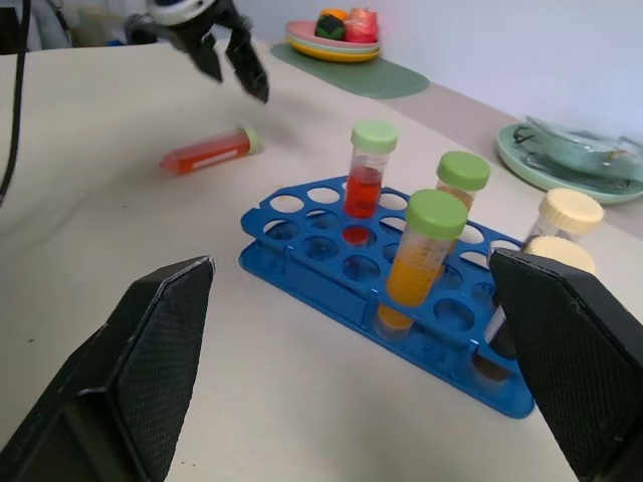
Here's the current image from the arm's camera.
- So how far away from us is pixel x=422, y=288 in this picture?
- In this image, the depth of pixel x=422, y=288 is roughly 249 mm.
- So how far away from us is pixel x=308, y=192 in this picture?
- In this image, the depth of pixel x=308, y=192 is roughly 378 mm.
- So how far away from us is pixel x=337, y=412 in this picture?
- In this image, the depth of pixel x=337, y=412 is roughly 242 mm.
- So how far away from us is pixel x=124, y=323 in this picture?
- In this image, the depth of pixel x=124, y=323 is roughly 64 mm.
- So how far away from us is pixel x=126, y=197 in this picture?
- In this image, the depth of pixel x=126, y=197 is roughly 379 mm.
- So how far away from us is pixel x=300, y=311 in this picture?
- In this image, the depth of pixel x=300, y=311 is roughly 300 mm.
